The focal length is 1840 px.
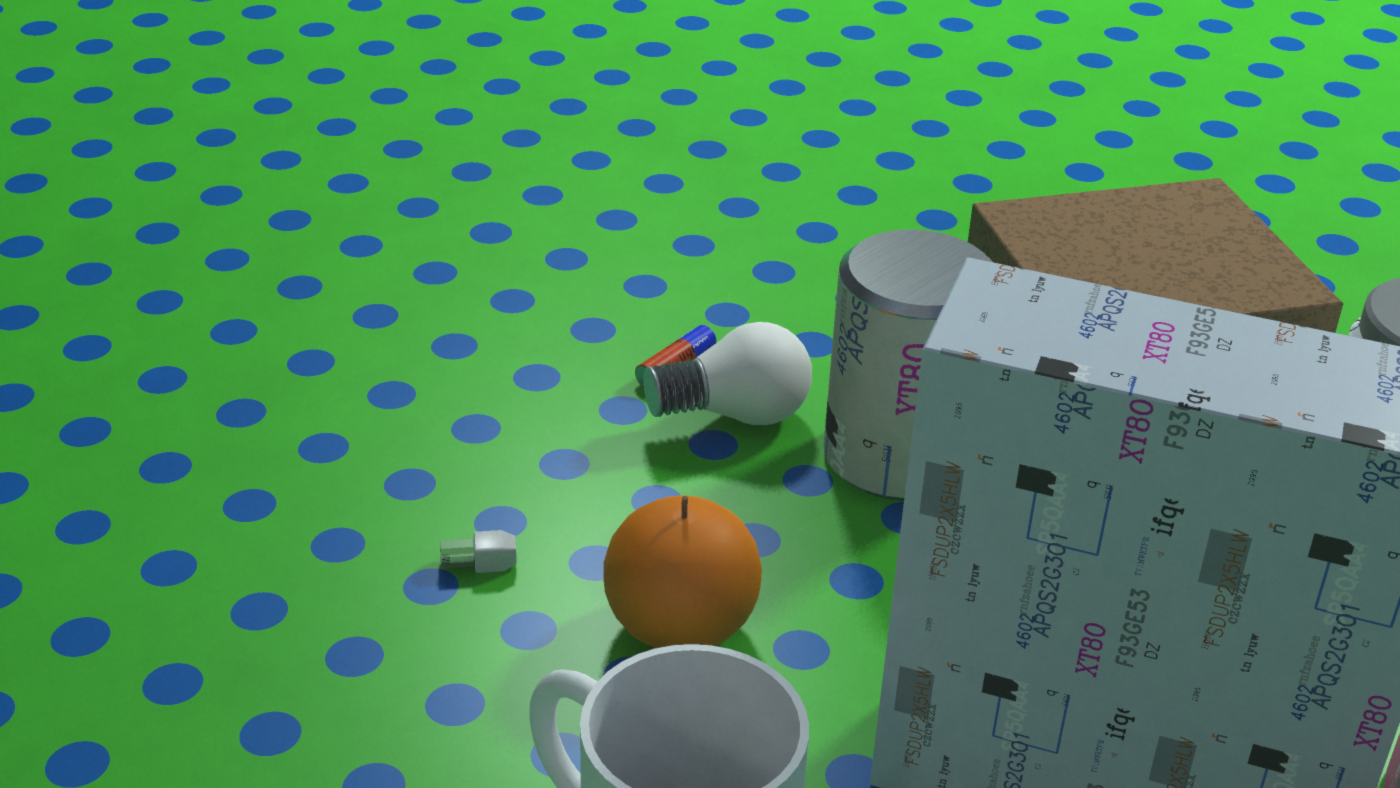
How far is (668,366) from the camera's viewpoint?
89.2 centimetres

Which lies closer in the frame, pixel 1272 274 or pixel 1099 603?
pixel 1099 603

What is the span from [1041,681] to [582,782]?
0.560ft

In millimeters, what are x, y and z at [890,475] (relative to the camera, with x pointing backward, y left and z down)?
(-861, -89, 38)

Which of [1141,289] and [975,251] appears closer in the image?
[975,251]

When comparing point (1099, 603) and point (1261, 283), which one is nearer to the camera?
point (1099, 603)

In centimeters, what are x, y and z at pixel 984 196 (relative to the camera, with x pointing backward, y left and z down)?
(-111.6, -17.3, -12.0)

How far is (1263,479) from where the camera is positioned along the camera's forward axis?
587 millimetres

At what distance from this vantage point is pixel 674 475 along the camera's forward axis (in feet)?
2.90

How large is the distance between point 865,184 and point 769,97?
0.13m

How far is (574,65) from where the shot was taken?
1247mm

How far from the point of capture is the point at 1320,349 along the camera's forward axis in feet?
2.01

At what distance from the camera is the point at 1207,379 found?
595 mm

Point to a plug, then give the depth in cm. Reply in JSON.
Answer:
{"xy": [480, 552], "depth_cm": 81.4}

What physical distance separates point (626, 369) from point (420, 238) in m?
0.18

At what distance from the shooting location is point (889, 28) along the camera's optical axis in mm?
1311

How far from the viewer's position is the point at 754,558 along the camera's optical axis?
767mm

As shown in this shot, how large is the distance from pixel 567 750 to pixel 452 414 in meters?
0.24

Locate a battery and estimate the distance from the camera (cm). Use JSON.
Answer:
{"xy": [680, 350], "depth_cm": 94.7}
